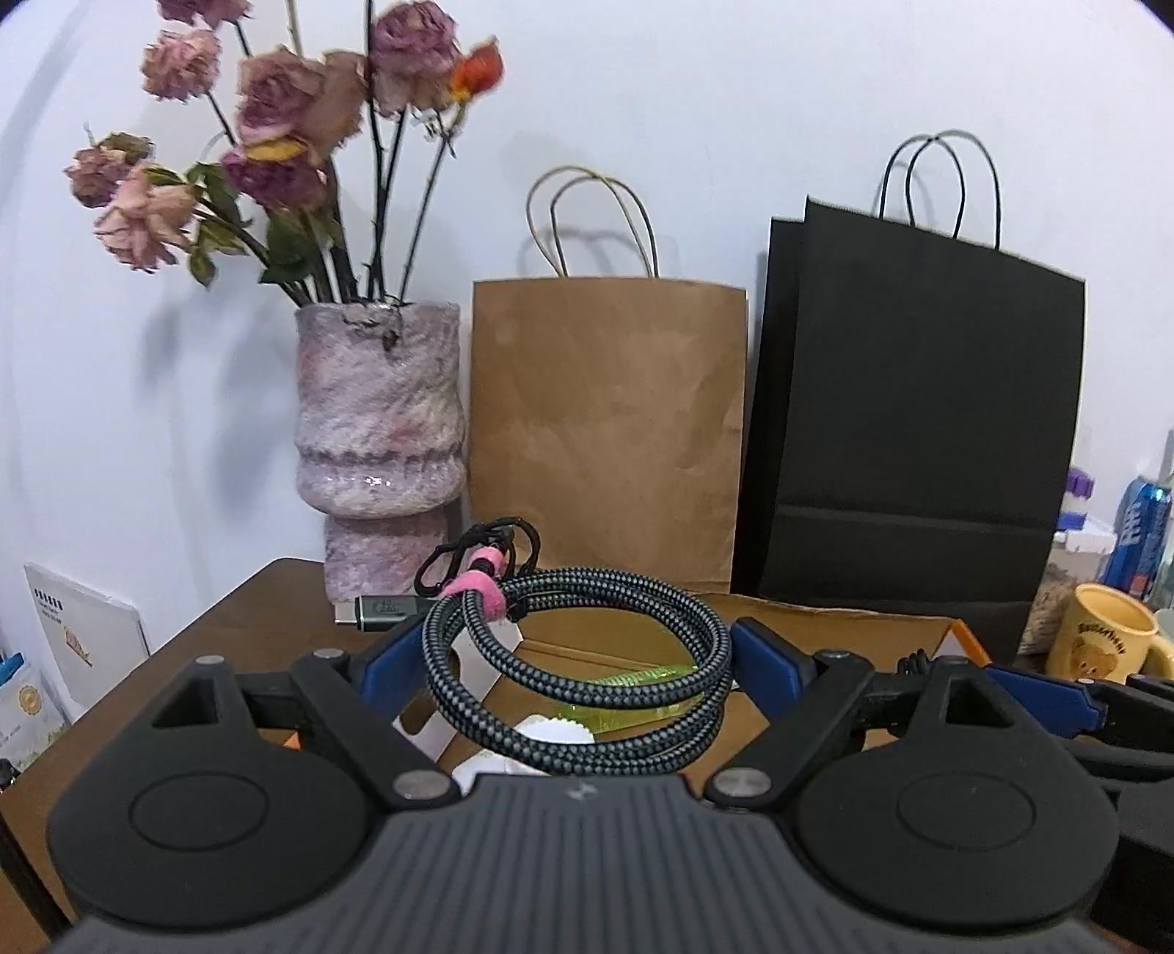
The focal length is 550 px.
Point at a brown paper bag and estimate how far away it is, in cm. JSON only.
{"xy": [608, 425], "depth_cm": 38.4}
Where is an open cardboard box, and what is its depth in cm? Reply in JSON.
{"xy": [843, 624], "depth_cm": 32.0}
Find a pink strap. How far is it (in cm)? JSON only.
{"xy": [494, 598], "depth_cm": 15.7}
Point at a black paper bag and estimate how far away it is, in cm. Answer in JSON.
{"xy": [916, 418], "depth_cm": 31.3}
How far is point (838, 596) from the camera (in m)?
0.348
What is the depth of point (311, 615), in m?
0.400
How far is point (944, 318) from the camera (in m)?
0.294
